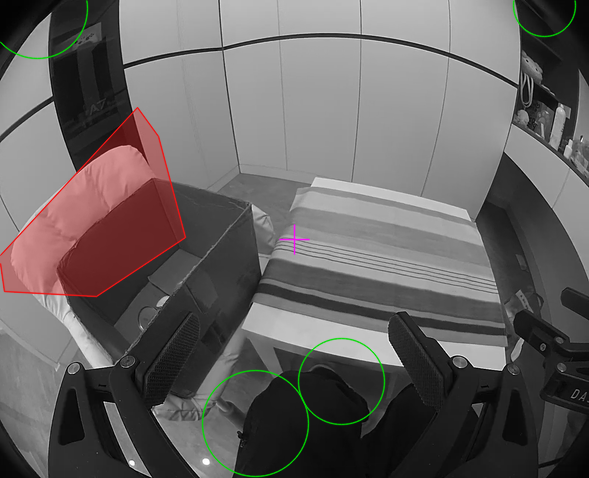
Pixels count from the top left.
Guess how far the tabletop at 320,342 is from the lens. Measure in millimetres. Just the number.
350

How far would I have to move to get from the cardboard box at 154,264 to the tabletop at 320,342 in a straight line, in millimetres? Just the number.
426

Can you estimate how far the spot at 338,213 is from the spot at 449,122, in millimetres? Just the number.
970

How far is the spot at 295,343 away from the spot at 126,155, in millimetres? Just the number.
660

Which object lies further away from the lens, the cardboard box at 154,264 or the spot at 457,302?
cardboard box at 154,264

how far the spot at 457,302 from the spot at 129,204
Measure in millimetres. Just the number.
712

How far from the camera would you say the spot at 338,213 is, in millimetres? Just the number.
581

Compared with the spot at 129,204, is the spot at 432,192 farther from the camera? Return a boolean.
true

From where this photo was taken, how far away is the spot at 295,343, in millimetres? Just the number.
350

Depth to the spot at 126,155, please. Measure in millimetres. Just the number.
479

